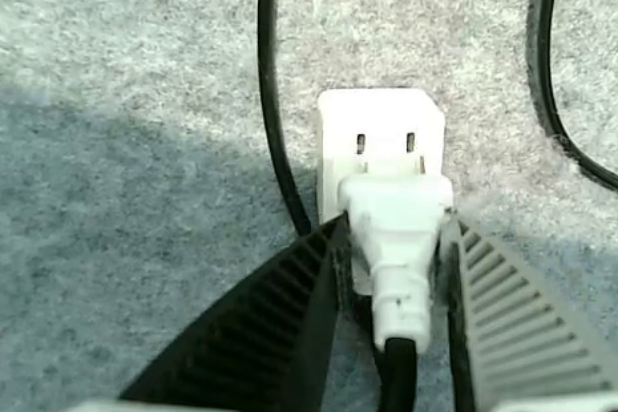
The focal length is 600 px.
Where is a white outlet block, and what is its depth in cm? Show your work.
Pixel: (376, 130)
Opposite edges: (319, 155), (441, 155)
Size in the image = 441 − 319 = 122 px
True size ≈ 3.1 cm
Distance from the camera = focal length × true size ÷ size in the image = 600 × 3.1 ÷ 122 = 15.2 cm
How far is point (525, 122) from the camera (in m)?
0.170
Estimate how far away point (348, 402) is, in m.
0.192
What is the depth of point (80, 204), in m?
0.158
